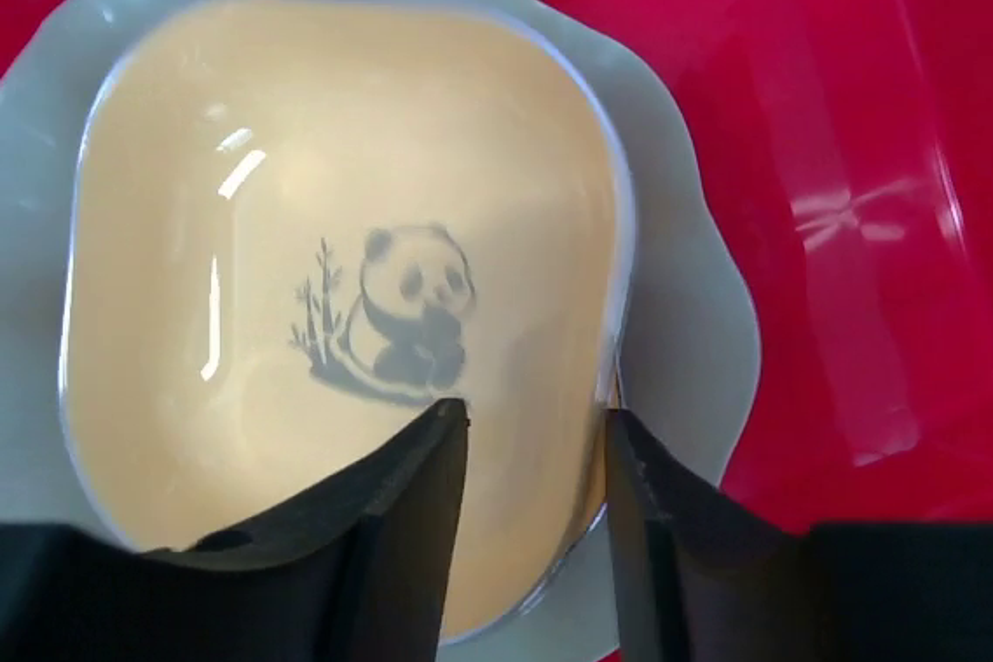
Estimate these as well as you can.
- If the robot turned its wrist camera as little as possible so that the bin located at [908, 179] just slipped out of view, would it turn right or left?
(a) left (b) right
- (a)
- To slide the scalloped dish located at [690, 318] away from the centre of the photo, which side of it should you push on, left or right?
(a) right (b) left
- (b)
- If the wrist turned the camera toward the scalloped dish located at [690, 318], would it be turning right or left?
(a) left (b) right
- (b)
